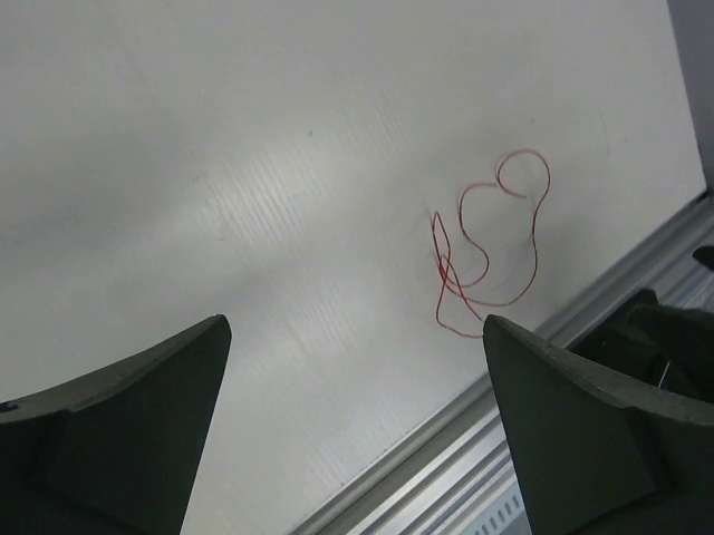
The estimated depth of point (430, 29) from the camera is 349 millimeters.
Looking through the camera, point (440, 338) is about 372 millimeters away.
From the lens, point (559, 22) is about 399 millimeters away.
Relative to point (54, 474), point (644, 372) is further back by 344 millimeters.
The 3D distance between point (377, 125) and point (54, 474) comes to 313 millimeters.
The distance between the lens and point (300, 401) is 338 millimeters.
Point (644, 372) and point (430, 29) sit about 370 millimeters from each other.
